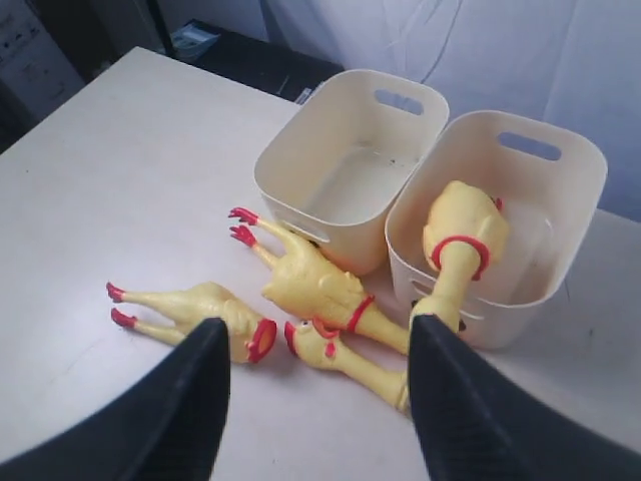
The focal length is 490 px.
Measured along the approach axis, the fingertips are short of the rubber chicken at (466, 230) by 36.4 cm.
